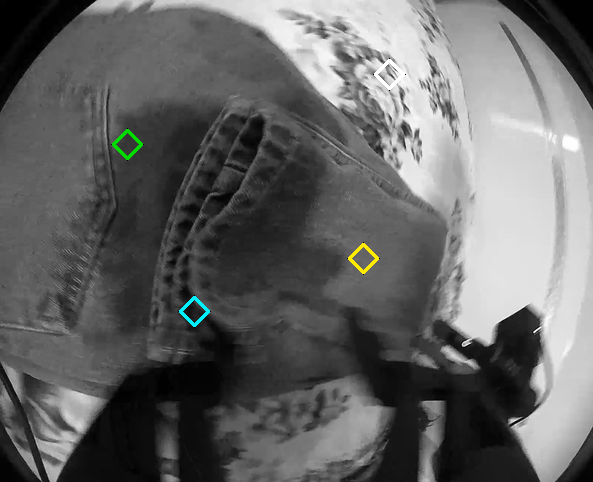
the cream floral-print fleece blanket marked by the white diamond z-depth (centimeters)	21.1
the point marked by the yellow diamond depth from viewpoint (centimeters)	17.8
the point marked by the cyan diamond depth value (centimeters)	10.8
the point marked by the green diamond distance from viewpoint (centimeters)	7.7
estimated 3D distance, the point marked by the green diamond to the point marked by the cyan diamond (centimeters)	9.1
